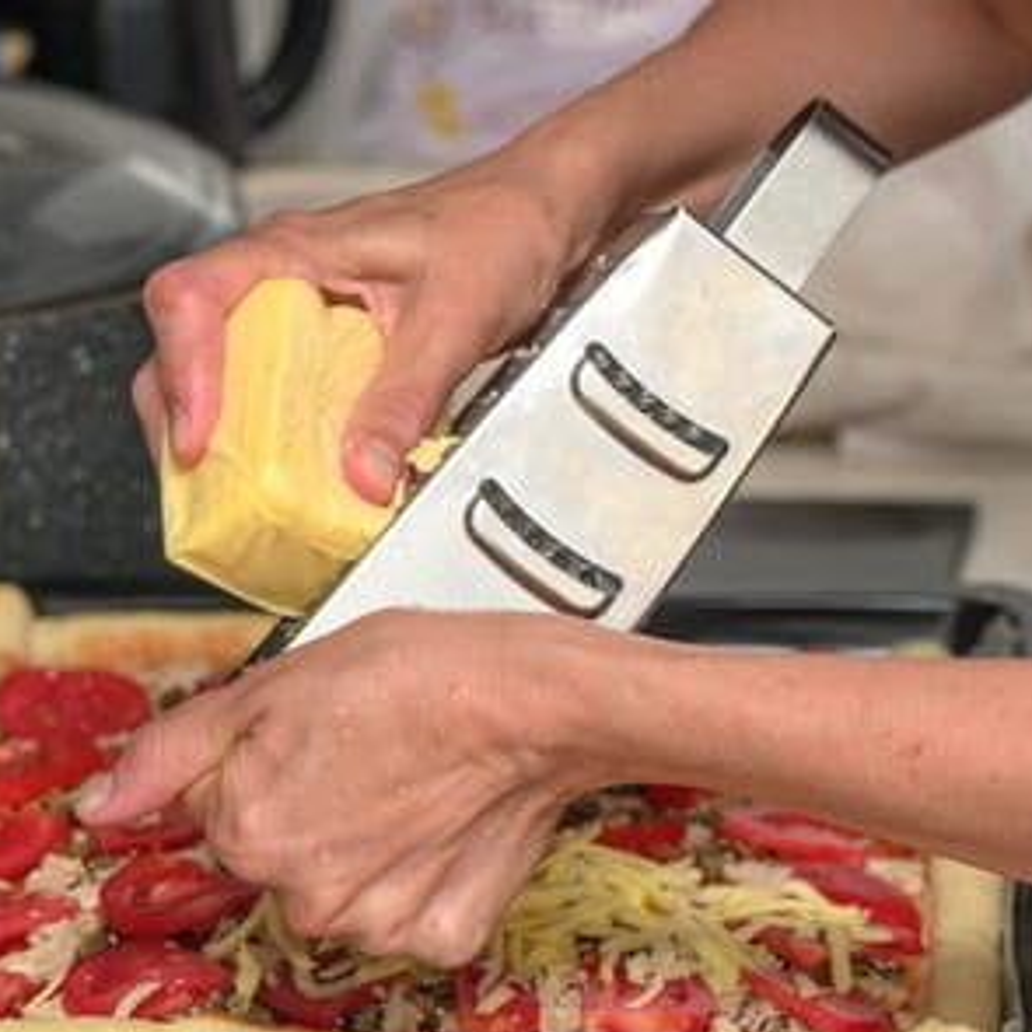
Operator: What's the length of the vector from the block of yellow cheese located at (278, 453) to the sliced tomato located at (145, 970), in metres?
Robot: In the real scene, the block of yellow cheese located at (278, 453) and the sliced tomato located at (145, 970) are separated by 0.2 m, point to point.
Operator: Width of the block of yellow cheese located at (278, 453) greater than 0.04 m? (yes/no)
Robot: Yes.
